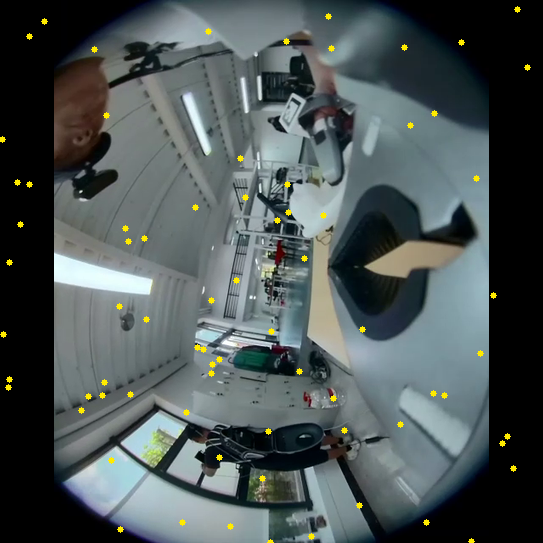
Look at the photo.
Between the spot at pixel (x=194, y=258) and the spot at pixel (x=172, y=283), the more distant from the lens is the spot at pixel (x=194, y=258).
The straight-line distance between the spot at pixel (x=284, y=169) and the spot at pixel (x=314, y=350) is 4.02 m.
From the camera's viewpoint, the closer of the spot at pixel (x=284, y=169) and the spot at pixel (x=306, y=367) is the spot at pixel (x=306, y=367).
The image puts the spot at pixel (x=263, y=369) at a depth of 2.31 m.
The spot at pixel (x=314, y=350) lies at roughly 2.07 m from the camera.
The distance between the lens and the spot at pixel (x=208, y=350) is 2.97 m.
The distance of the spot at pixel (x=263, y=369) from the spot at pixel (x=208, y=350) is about 1.69 m.
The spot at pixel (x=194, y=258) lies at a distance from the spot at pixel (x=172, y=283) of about 0.81 m.
